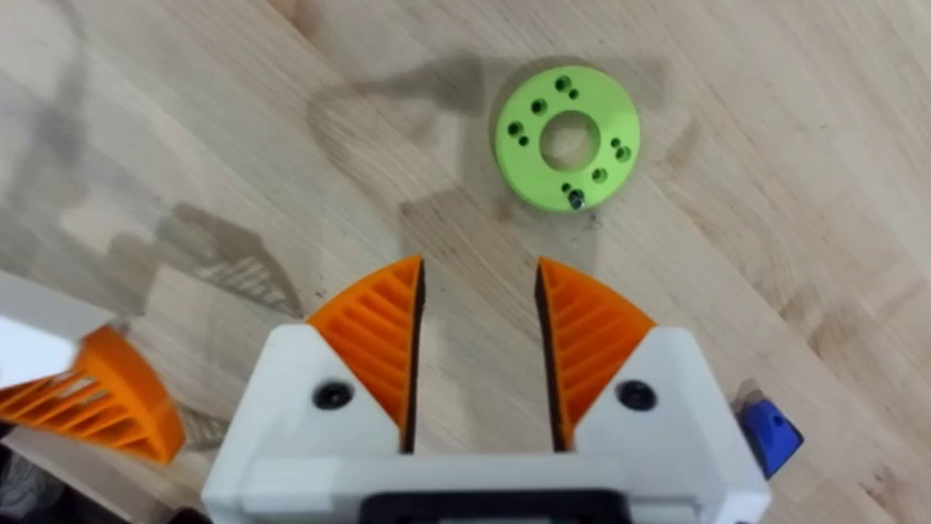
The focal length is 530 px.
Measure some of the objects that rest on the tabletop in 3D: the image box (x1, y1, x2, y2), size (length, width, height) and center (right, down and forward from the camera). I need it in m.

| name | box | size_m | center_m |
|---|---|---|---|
| green round disc | [493, 66, 640, 211] | [0.085, 0.085, 0.020] | [0.061, -0.076, 0.328] |

